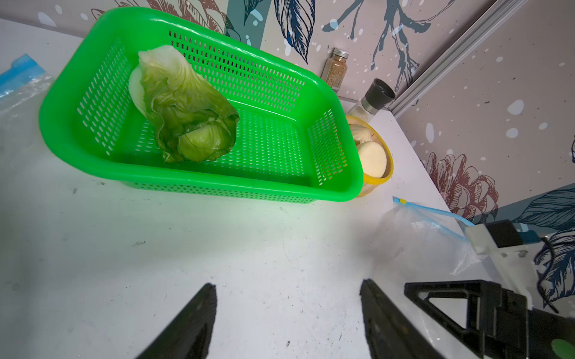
[request] If I drew a straight line from the spot at (205, 320) to the spot at (289, 301), how long would it be?
[a] 38.0 cm [b] 22.5 cm
[reply] b
[request] is the camera less than 10 cm away from the spot at (85, 142)
[a] No [b] Yes
[reply] a
[request] I want to know how far the spot at (85, 142) is from the spot at (432, 196).
[a] 142.1 cm [b] 74.1 cm [c] 272.5 cm
[reply] b
